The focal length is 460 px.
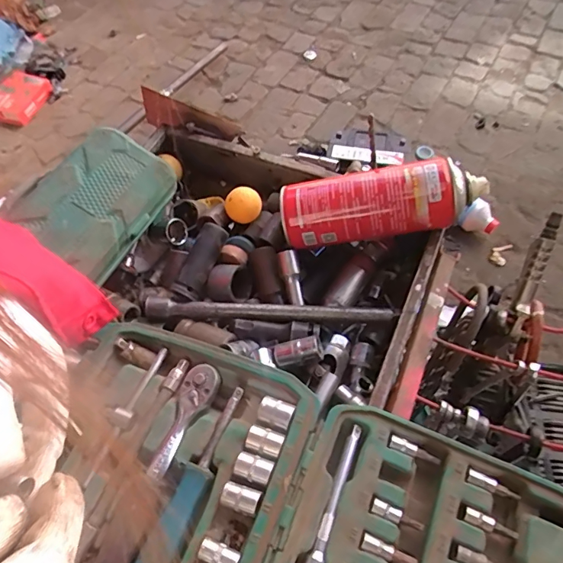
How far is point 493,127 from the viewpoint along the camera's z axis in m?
1.64

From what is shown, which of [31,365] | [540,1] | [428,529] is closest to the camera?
[31,365]

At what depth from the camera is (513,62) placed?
6.623 feet

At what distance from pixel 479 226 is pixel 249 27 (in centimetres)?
132.1

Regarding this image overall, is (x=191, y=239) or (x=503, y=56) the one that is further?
(x=503, y=56)

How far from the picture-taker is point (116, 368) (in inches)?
14.34

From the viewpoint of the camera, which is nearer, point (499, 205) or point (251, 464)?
point (251, 464)

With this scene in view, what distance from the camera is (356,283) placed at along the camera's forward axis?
17.94 inches

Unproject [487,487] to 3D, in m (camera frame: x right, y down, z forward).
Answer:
(0.140, 0.140, 0.310)

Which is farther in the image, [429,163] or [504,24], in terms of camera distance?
[504,24]

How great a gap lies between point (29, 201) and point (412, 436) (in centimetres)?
37.9

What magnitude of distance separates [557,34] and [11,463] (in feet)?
8.63

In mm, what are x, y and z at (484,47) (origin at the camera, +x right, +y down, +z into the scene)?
(889, -1026, 2003)

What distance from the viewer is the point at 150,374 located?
0.36 meters

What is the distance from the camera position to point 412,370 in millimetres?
385

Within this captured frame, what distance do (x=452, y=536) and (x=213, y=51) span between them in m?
1.83

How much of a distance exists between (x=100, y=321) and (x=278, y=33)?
1907 mm

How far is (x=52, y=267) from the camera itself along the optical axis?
12.10 inches

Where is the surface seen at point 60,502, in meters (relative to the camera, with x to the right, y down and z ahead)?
(-0.106, 0.106, 0.219)

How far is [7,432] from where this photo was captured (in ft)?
0.77

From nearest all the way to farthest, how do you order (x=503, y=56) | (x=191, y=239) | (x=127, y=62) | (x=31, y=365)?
(x=31, y=365) < (x=191, y=239) < (x=127, y=62) < (x=503, y=56)

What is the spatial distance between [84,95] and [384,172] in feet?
5.54

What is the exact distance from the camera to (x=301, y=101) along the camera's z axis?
67.47 inches
